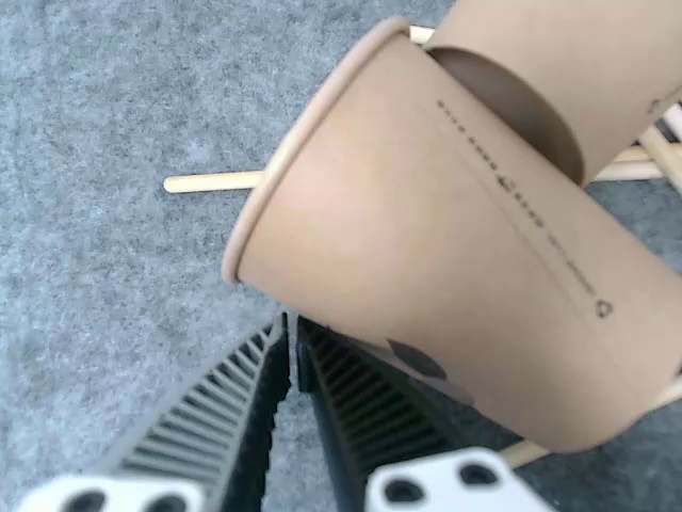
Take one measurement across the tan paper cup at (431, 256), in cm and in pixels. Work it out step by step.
True size ≈ 8.7 cm
Opposite edges: (292, 128), (620, 430)
Size in pixels = sqrt((620 - 292)^2 + (430 - 128)^2) = 446 px
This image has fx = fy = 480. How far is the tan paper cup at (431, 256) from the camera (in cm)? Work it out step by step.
Depth = focal length * true size / size in pixels = 480 * 8.7 / 446 = 9.4 cm
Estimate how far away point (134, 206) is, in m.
0.16
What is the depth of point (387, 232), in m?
0.09
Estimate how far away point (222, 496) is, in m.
0.07
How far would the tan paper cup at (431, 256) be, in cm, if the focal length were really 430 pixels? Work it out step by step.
Depth = focal length * true size / size in pixels = 430 * 8.7 / 446 = 8.4 cm
